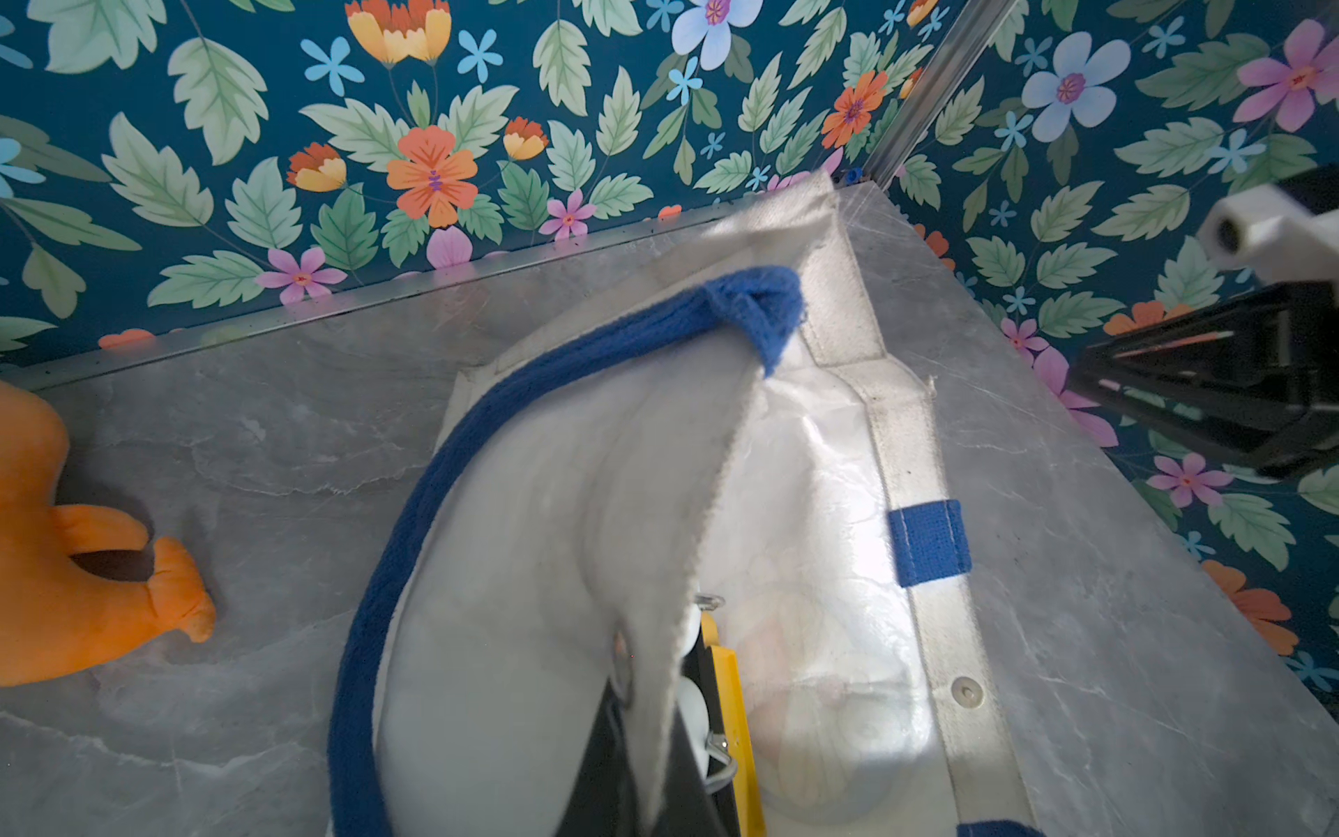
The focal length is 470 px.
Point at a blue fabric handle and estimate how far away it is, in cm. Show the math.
Pixel: (932, 553)
Edge pixels: (893, 549), (964, 535)
Size in pixels = √((964 - 893)² + (549 - 535)²) = 72 px
Physical size ≈ 3.8 cm
Distance from the camera = focal length · physical size / size in pixels = 470 · 3.8 / 72 = 24.8 cm
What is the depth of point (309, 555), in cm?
31.8
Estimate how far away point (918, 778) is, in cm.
23.5
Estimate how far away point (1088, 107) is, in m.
0.497
